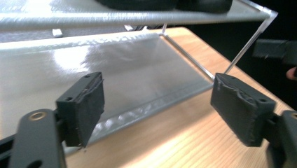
Question: whether the spot at [175, 162] is farther from the viewer than the shelves at [133, 77]
Answer yes or no.
Answer: No

Question: whether the spot at [211, 122] is farther from the viewer than the spot at [163, 78]
Answer yes or no.
Answer: No

Question: whether the spot at [37, 106] is farther from the viewer than the spot at [281, 124]
Answer yes or no.
Answer: Yes

Question: whether the spot at [25, 58] is farther from the viewer than the spot at [283, 142]
Answer yes or no.
Answer: Yes

Question: Quick check: how far is the spot at [283, 142] from the shelves at [133, 77]?
Answer: 315 millimetres

Question: What is the direct line distance between the spot at [25, 58] and the spot at [281, 124]?
Answer: 411 millimetres

Question: Let me check the distance from the spot at [163, 78] to the spot at [175, 162].
Answer: 193 millimetres

